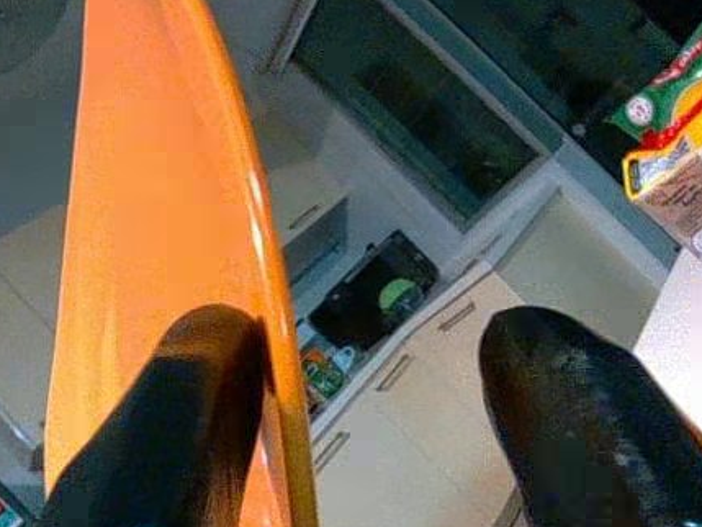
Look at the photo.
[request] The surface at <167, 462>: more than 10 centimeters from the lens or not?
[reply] no
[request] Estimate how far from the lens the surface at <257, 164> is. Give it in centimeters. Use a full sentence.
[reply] From the lens, the surface at <257, 164> is about 8.8 centimeters away.
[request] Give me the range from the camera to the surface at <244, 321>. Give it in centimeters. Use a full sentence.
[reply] The surface at <244, 321> has a depth from the camera of 8.8 centimeters.
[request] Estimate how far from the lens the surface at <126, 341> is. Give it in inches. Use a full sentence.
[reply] In this image, the depth of the surface at <126, 341> is roughly 7.8 inches.
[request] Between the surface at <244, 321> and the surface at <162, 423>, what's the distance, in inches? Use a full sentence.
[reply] The estimated distance from the surface at <162, 423> to the surface at <244, 321> is 0.9 inches.
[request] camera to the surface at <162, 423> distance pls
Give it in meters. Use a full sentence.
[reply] The surface at <162, 423> appears at a camera distance of 0.066 meters.
